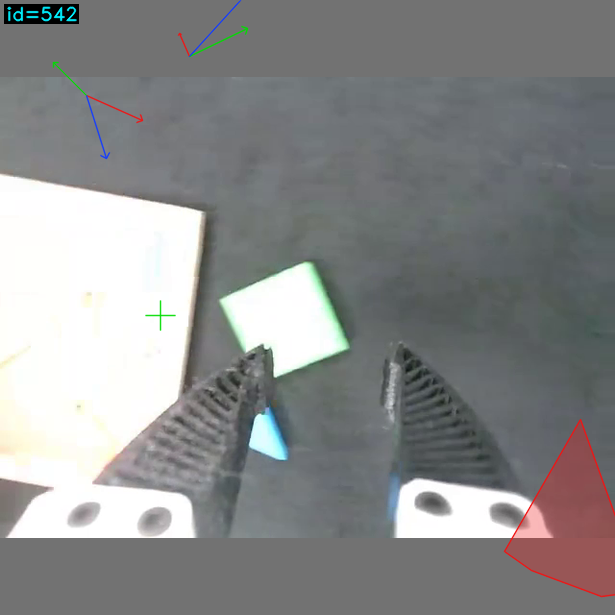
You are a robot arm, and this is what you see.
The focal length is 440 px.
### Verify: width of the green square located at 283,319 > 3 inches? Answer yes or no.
No

